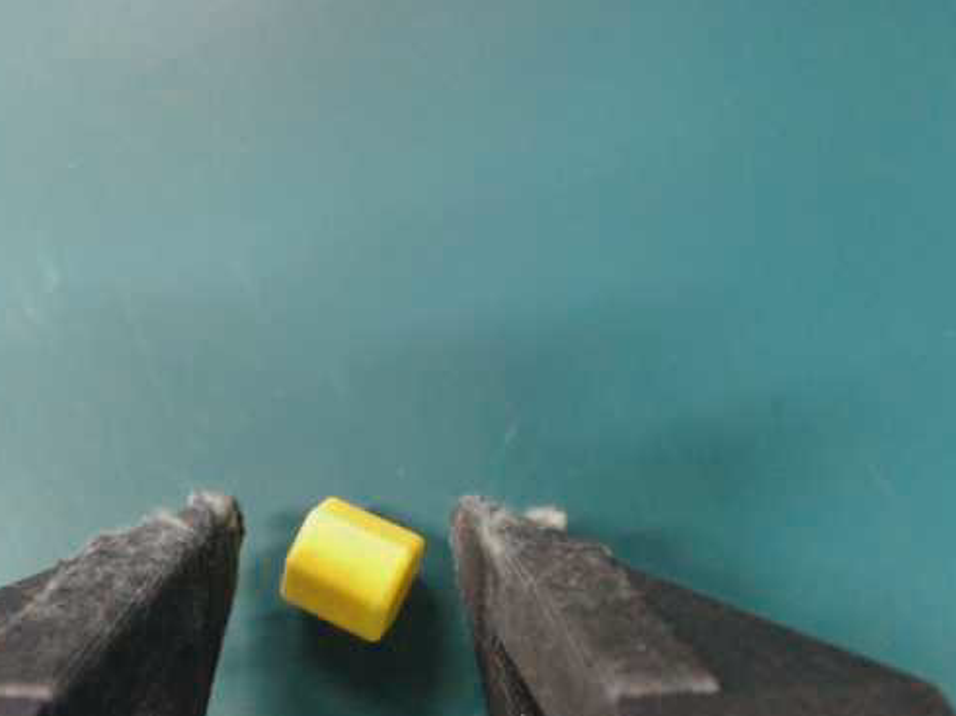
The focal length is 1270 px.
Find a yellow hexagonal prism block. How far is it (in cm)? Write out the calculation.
Location: (352, 566)
Opposite edges: (294, 540), (408, 595)
Size in the image = √((408 - 294)² + (595 - 540)²) = 127 px
True size ≈ 1.7 cm
Depth = focal length · true size / size in the image = 1270 · 1.7 / 127 = 17.0 cm
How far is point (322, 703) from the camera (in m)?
0.175
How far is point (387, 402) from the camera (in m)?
0.185
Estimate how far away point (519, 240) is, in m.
0.191
